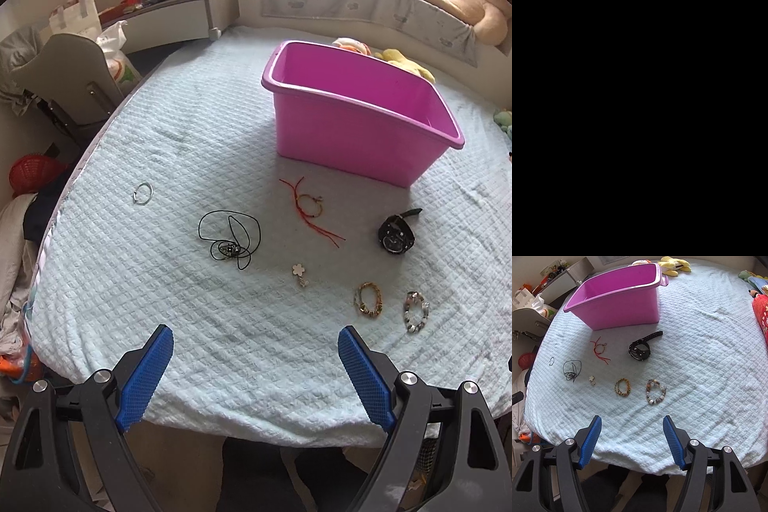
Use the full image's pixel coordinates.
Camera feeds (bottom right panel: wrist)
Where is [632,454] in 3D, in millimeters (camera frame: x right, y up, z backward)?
(-21, -201, -308)

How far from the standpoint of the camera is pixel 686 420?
0.993 ft

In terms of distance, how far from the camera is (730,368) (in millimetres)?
307

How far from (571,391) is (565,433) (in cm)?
16.8

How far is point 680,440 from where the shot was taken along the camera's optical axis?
81mm

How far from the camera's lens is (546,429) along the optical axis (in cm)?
40.4

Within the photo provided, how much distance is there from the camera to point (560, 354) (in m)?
0.510

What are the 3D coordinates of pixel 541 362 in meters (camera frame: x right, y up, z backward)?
(-0.592, 0.144, -0.552)

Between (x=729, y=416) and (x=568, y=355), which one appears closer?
(x=729, y=416)

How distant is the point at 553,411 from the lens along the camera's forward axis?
0.424 m

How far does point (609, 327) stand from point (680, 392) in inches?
14.80

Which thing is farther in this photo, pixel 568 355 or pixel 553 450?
pixel 568 355

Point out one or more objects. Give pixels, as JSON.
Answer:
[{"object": "gold bead bracelet", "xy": [623, 386]}, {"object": "grey bead bracelet", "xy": [655, 391]}]

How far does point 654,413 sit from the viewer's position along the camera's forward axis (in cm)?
32.7

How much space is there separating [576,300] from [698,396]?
580 millimetres

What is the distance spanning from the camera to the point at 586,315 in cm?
37.5

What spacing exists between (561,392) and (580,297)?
434mm

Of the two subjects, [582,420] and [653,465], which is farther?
[582,420]
